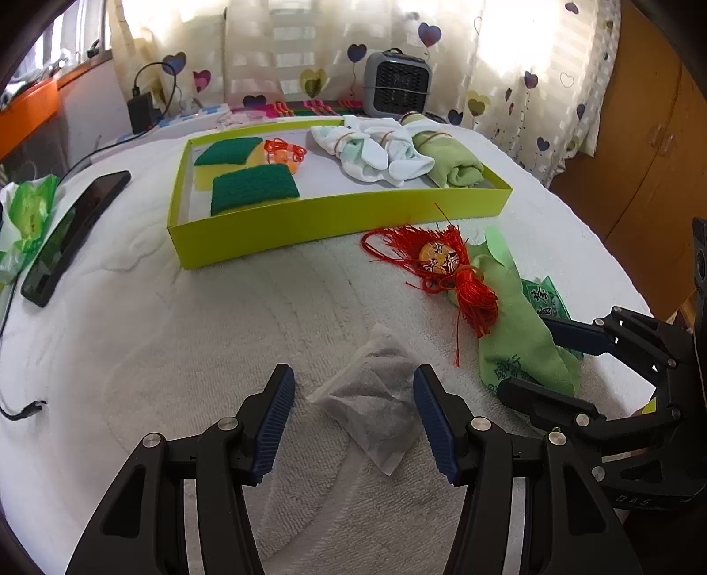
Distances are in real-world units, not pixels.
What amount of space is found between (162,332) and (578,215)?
1191 millimetres

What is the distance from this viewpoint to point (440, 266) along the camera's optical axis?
0.160m

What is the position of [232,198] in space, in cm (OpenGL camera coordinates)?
(-7.5, 6.3, -14.7)

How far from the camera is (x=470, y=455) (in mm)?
66

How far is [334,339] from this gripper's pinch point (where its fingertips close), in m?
0.020

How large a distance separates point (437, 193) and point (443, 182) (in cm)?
6.0

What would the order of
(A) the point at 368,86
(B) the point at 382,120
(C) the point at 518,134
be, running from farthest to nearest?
(C) the point at 518,134, (A) the point at 368,86, (B) the point at 382,120

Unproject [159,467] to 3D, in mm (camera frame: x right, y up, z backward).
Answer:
(-53, -46, -50)

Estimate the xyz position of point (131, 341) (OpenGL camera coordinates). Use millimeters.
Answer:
(-127, -23, -116)

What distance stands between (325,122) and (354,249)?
0.553ft

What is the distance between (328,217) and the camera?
163mm

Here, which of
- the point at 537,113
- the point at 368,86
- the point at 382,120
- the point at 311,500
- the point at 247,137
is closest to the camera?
the point at 311,500

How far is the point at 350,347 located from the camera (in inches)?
5.43

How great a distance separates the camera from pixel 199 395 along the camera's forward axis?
0.360 ft

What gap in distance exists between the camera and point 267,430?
79 millimetres

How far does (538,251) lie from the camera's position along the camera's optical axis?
221 mm

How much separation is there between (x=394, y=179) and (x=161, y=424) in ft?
0.781

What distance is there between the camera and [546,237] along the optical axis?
241 mm

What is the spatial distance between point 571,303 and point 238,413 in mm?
256

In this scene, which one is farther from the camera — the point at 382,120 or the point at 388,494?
the point at 382,120

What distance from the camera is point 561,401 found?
3.62 inches

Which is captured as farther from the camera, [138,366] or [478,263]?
[478,263]

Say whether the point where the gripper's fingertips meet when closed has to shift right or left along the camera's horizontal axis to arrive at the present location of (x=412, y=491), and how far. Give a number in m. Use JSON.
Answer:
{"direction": "right", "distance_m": 0.026}

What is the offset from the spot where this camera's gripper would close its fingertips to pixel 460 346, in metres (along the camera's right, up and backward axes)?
(0.061, 0.009, -0.016)

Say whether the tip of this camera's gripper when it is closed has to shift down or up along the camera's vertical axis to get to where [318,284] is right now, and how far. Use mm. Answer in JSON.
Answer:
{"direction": "up", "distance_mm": 45}

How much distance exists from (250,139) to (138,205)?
0.122m

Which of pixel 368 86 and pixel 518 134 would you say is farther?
pixel 518 134
